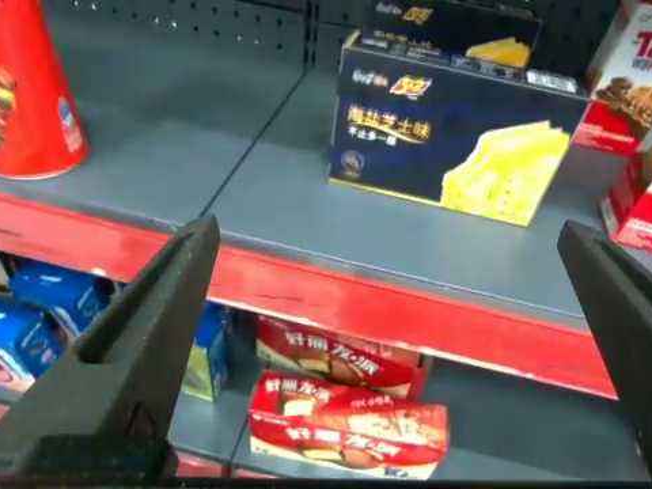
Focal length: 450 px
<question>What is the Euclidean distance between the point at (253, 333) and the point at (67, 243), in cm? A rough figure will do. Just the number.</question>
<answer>39</answer>
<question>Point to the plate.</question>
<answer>Not in the image.</answer>
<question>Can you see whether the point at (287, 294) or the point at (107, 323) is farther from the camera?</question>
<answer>point at (287, 294)</answer>
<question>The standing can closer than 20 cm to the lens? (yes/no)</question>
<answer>No.</answer>
